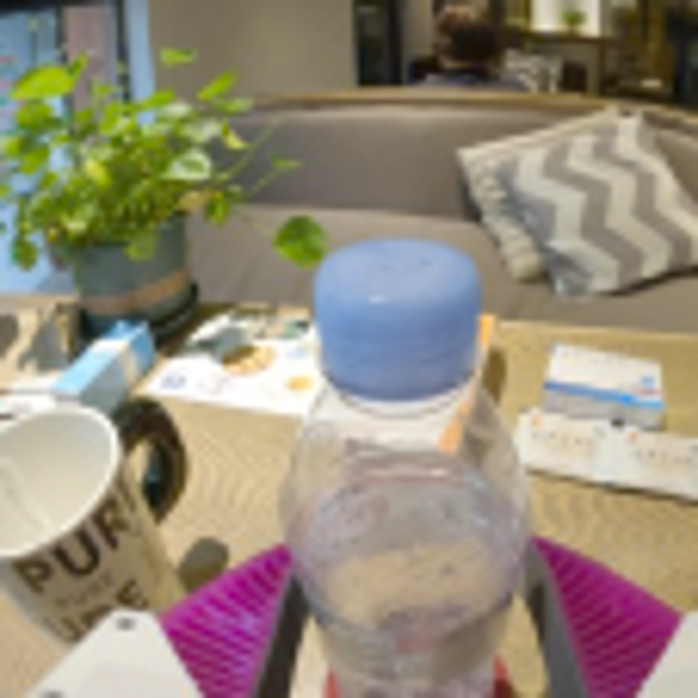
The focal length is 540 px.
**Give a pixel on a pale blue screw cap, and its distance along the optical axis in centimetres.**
(398, 324), 8.3 centimeters

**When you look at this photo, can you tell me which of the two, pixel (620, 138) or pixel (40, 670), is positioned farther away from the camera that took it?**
pixel (620, 138)

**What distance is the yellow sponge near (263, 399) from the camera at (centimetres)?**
can't see any yellow sponge

